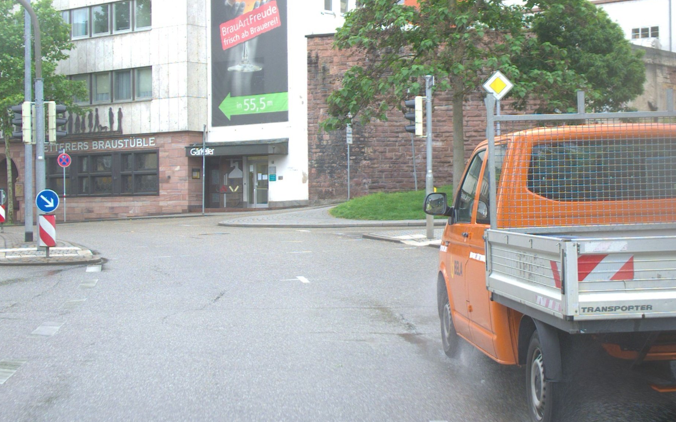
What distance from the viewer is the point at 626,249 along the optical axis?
7127 mm

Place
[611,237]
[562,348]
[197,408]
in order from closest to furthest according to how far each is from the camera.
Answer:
[562,348]
[611,237]
[197,408]

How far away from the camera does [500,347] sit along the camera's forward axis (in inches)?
347

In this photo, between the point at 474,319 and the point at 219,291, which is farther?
the point at 219,291

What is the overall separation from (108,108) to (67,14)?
5242mm

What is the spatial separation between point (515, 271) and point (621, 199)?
2.93 feet

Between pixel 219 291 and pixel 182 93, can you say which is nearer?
pixel 219 291

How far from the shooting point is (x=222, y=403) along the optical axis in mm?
8860

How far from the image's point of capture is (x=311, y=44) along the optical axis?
55584 millimetres

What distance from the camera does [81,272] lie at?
69.7ft

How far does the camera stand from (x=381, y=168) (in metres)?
53.7

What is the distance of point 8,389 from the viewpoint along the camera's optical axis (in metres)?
9.52

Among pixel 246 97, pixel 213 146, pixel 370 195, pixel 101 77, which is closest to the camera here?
pixel 370 195

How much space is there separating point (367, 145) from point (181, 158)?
1017 centimetres

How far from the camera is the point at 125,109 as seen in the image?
202 feet

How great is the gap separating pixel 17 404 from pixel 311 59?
155 ft

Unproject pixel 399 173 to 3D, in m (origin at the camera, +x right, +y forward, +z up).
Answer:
(2.61, 53.71, 1.58)

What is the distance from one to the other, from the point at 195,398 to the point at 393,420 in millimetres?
1546

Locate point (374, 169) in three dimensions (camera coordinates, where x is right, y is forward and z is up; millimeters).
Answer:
(1555, 53835, 1744)

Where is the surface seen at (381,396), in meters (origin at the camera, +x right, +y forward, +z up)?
(0.31, 9.10, -1.33)

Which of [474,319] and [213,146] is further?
[213,146]

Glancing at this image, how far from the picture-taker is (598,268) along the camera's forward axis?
5875 millimetres

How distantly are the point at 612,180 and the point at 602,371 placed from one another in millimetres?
2206
